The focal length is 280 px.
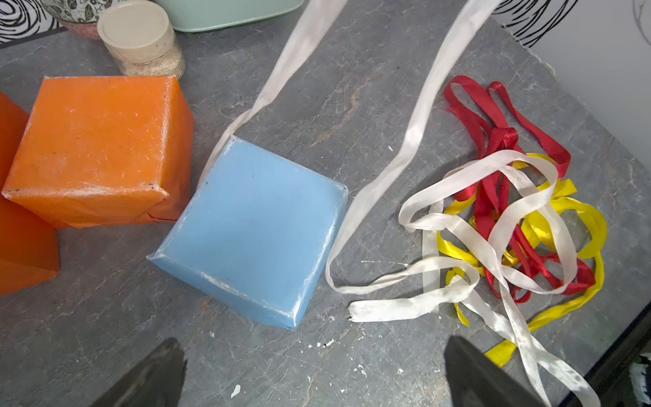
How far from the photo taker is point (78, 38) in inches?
15.05

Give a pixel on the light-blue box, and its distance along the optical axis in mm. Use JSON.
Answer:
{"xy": [257, 227], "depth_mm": 251}

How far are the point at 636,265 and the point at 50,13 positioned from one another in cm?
81.2

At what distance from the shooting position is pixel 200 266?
9.15 inches

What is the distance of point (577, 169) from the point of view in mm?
427

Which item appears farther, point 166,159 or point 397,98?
point 397,98

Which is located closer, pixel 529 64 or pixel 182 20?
pixel 182 20

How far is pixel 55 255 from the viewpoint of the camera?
0.282 meters

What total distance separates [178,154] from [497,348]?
399 millimetres

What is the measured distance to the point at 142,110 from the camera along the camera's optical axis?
0.893 feet

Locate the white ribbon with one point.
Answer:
(304, 17)

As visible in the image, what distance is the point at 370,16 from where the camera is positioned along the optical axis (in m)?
0.479

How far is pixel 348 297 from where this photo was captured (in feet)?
1.054

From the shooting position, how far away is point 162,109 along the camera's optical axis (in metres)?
0.276

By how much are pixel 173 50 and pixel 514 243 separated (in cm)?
48.0

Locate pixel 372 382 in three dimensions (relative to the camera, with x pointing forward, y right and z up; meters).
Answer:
(0.297, 0.047, -0.169)

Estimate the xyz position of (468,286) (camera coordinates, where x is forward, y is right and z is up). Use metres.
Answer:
(0.315, 0.153, -0.082)

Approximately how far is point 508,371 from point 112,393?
375 millimetres

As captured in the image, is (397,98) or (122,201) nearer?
(122,201)
